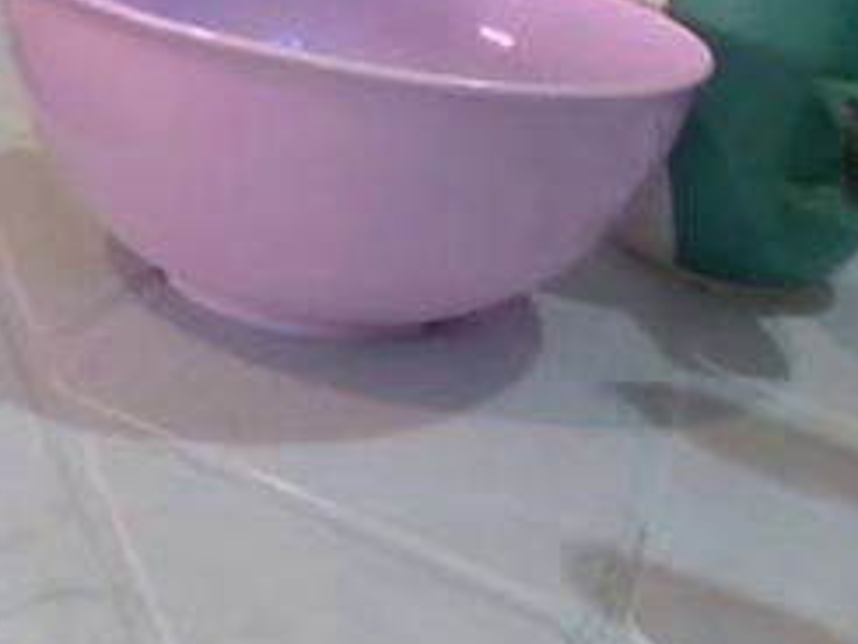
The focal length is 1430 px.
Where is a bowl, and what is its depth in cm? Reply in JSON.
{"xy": [355, 131], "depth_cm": 21.8}
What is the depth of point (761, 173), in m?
0.32
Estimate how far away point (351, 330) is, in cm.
27.9
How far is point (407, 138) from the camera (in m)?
0.22
